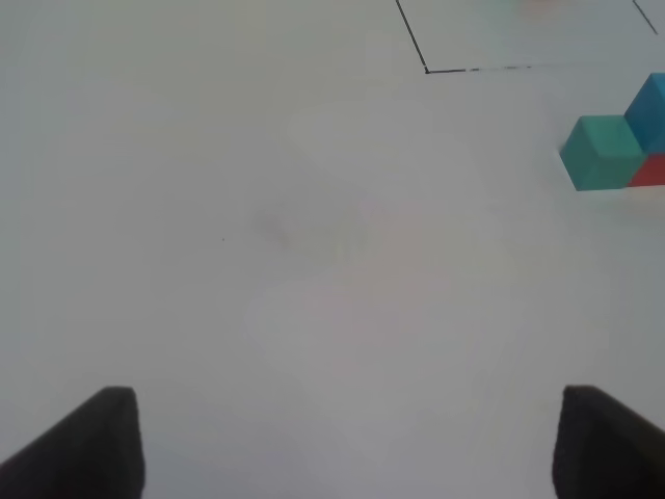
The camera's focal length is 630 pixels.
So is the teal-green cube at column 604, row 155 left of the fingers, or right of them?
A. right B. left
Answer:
A
